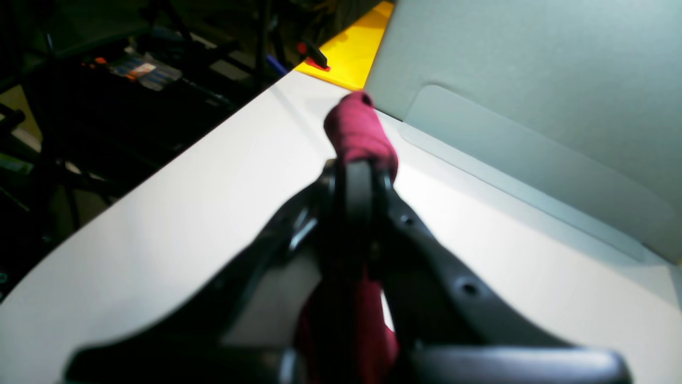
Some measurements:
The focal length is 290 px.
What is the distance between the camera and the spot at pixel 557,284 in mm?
448 mm.

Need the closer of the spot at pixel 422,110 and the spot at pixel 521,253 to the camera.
The spot at pixel 521,253.

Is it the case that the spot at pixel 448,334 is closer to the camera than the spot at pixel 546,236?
Yes.

